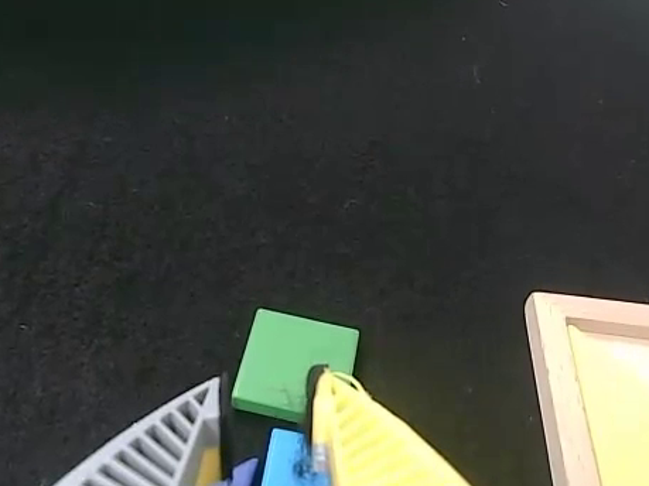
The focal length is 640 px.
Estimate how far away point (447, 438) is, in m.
0.200
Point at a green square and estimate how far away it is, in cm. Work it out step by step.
Pixel: (284, 344)
Edge pixels: (283, 419), (306, 320)
Apparent size = √((306 − 283)² + (419 − 320)²) = 102 px
Physical size ≈ 3.4 cm
Distance = focal length × physical size ÷ apparent size = 640 × 3.4 ÷ 102 = 21.3 cm
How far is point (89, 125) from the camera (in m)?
0.274
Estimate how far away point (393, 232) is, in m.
0.248
